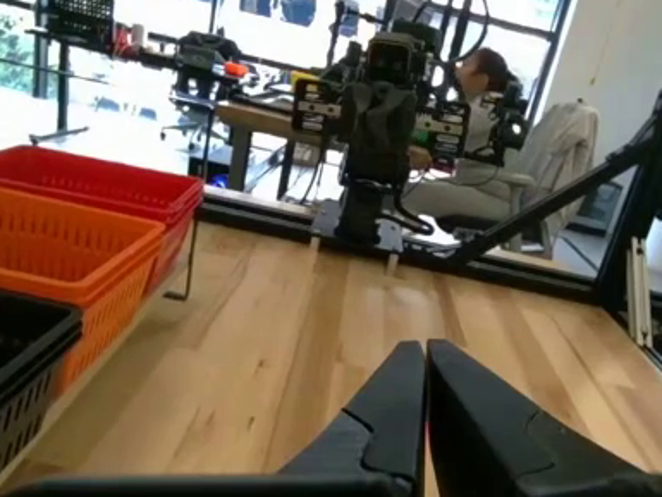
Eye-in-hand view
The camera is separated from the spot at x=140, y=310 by 15.5 in.
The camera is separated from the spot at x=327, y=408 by 16.3 in.
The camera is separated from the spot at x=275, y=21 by 135.0 in.
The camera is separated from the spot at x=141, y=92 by 133.8 in.
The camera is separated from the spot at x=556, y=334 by 24.7 in.
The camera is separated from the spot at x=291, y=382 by 17.2 in.
